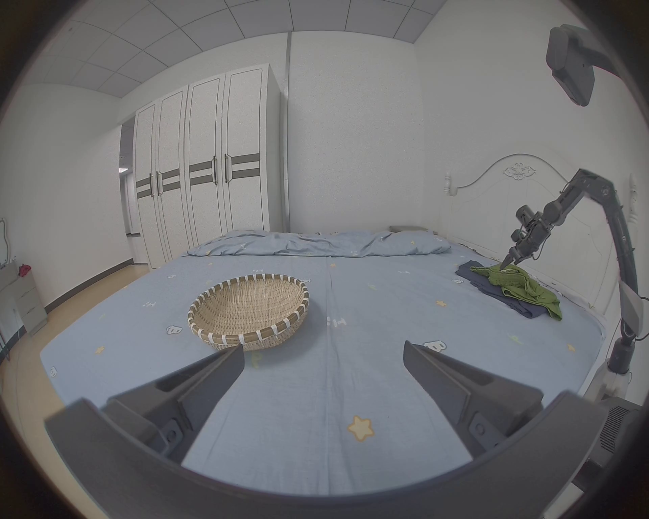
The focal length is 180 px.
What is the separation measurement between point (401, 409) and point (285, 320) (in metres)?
0.237

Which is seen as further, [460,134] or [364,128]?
[364,128]

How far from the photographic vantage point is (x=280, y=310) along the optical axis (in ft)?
1.465

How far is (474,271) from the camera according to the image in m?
0.639

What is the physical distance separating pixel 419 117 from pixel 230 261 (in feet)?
7.761

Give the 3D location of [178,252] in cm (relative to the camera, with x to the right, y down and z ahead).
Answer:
(-144.1, -7.7, 143.2)

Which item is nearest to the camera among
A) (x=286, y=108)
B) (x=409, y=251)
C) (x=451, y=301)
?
(x=451, y=301)

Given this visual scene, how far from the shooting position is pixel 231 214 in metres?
1.345

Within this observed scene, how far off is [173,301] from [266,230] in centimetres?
103.1

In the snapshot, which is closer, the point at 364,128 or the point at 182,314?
the point at 182,314

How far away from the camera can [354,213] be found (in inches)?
74.30

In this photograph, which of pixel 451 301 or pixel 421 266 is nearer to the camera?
pixel 451 301

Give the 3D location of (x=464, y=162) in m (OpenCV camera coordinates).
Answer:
(1.087, -0.759, 1.027)

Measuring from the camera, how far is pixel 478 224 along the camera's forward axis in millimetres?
972

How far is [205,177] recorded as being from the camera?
48.12 inches

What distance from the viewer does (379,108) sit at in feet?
4.914

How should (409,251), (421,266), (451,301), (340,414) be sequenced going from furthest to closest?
(409,251) > (421,266) > (451,301) > (340,414)

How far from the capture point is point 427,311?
1.419ft

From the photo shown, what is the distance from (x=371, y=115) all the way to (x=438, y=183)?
3.345 ft

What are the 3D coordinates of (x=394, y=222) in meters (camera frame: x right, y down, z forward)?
(0.816, -0.435, 1.928)

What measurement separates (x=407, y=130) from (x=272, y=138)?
1.456m

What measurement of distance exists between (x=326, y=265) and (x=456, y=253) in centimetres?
84.1

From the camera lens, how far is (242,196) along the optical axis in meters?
1.300
